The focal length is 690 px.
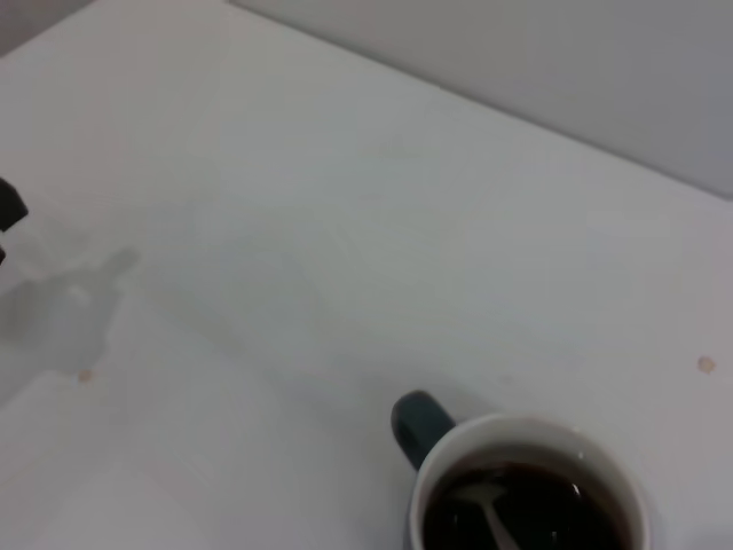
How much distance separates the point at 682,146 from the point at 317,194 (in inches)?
8.79

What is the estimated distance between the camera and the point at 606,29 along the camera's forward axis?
0.387 meters

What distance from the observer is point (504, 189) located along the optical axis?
438 mm

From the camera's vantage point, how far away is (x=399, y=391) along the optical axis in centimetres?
35.7

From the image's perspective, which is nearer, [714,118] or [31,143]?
[714,118]

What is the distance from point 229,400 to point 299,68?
0.288 meters

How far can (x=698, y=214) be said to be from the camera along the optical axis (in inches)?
16.17

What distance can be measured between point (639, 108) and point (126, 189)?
1.091 ft

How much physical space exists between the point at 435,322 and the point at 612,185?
0.149m

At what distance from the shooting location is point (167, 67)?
1.835 feet

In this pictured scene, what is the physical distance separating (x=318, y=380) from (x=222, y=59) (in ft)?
1.028

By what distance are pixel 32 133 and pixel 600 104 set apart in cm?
40.5

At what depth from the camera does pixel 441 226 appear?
0.425 metres

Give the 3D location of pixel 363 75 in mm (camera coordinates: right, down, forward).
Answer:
(-8, -153, 527)

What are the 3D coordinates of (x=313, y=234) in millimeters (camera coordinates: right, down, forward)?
(-38, -26, 431)

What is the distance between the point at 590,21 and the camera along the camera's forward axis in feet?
1.277

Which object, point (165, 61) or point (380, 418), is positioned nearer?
point (380, 418)

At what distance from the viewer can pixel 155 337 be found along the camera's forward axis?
15.54 inches

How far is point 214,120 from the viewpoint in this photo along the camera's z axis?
511 millimetres

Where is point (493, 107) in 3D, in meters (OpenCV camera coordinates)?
(0.084, -0.120, 0.492)
